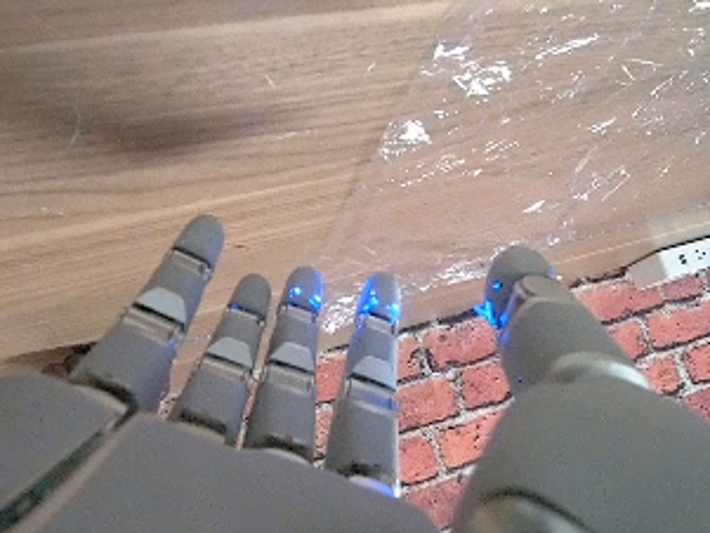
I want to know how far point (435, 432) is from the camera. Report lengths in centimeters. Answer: Roughly 78.1 centimeters from the viewpoint.
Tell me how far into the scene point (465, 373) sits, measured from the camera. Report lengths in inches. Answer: About 32.5 inches from the camera.
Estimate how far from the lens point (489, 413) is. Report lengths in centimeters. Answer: About 81.4 centimeters from the camera.
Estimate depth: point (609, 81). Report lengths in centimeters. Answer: Its depth is about 28.8 centimeters.
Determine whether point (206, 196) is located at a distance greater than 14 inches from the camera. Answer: nope
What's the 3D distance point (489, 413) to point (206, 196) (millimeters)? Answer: 672 millimeters
